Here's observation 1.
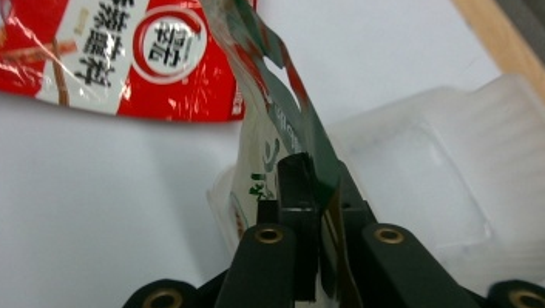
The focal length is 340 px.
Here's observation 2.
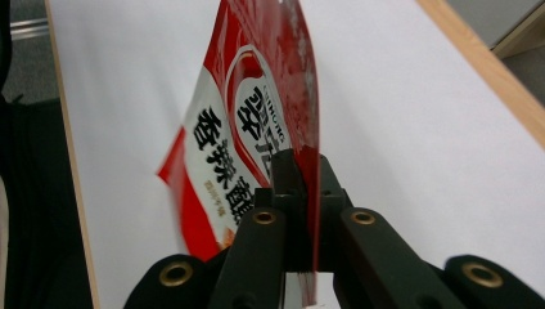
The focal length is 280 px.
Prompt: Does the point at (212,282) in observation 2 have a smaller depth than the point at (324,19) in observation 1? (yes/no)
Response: Yes.

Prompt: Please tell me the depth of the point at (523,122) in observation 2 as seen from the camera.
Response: 38.0cm.

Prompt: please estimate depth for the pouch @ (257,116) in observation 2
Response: 14.1cm.

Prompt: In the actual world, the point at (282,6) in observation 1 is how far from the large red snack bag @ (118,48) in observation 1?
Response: 16.2cm.

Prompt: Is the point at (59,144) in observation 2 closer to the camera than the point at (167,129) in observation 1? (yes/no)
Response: No.

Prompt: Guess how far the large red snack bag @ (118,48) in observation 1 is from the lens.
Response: 28.9cm.

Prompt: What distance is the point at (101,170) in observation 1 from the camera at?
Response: 25.5cm.

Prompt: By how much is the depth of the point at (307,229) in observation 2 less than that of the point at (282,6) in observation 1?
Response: 25.9cm.

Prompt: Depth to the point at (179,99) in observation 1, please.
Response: 27.7cm.

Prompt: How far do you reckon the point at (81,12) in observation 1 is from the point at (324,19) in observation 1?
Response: 22.4cm.

